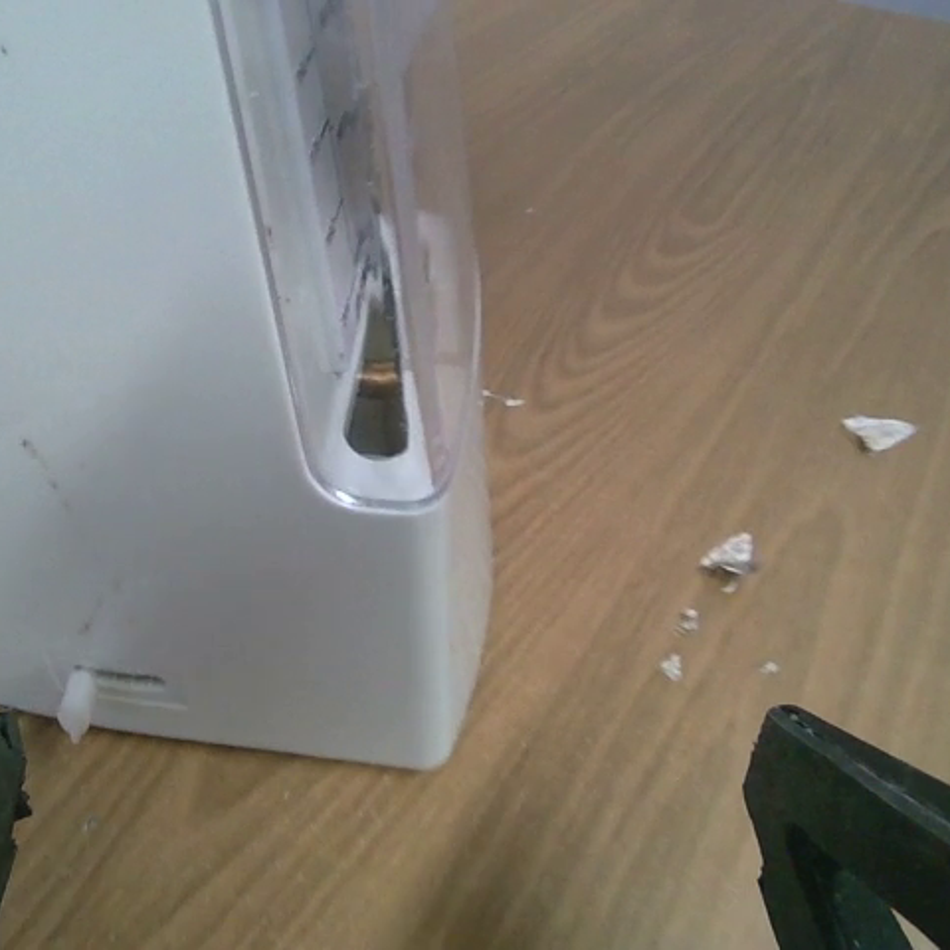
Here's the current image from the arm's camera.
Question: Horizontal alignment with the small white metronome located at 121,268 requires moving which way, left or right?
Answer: Should be left.

